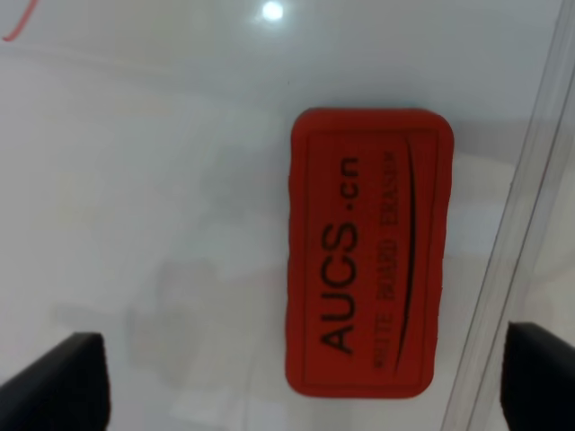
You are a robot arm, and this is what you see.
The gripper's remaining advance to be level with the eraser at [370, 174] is 89 millimetres.
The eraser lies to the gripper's right.
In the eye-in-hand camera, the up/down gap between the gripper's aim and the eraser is 11 millimetres up.
